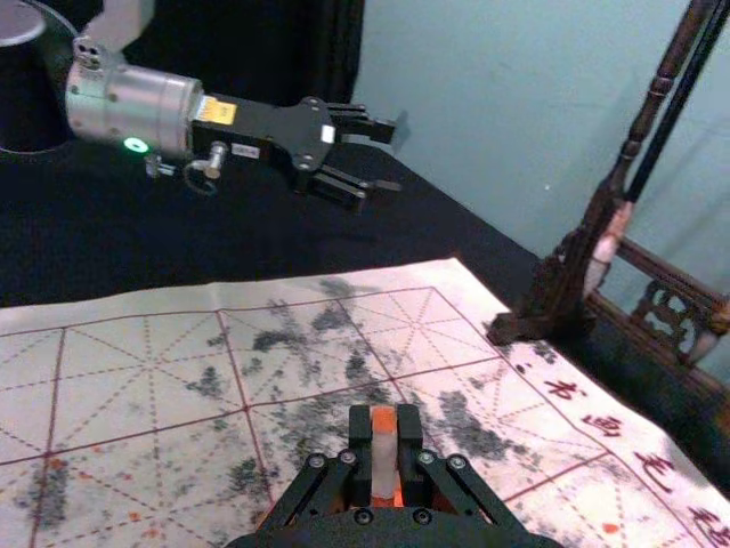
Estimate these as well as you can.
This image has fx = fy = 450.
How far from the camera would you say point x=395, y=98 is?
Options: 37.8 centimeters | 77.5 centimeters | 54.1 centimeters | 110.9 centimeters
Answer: 77.5 centimeters
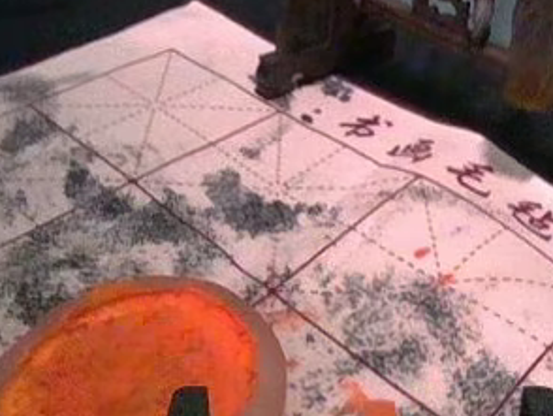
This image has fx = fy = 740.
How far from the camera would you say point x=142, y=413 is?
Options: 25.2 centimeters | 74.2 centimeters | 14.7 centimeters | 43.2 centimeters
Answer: 25.2 centimeters
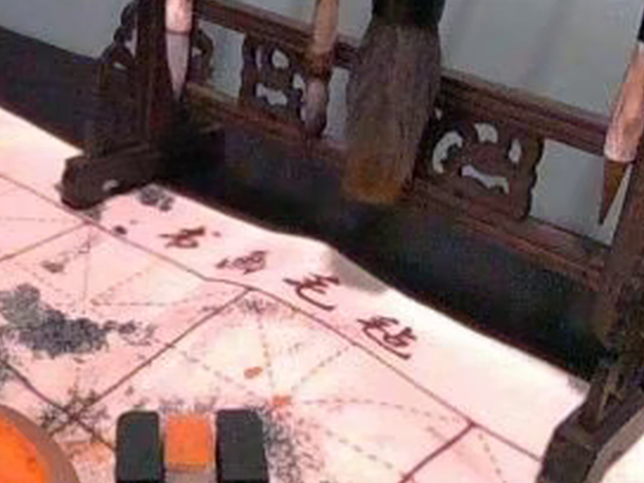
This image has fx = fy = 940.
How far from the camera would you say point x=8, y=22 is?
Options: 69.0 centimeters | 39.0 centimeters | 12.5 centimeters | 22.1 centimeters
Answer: 69.0 centimeters
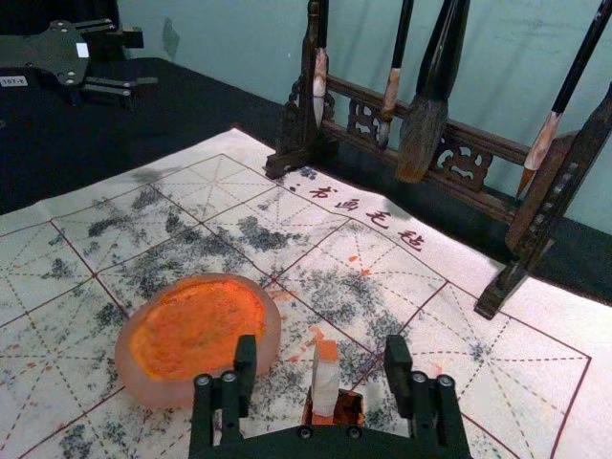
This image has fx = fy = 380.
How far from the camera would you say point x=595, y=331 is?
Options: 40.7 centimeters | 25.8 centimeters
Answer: 25.8 centimeters
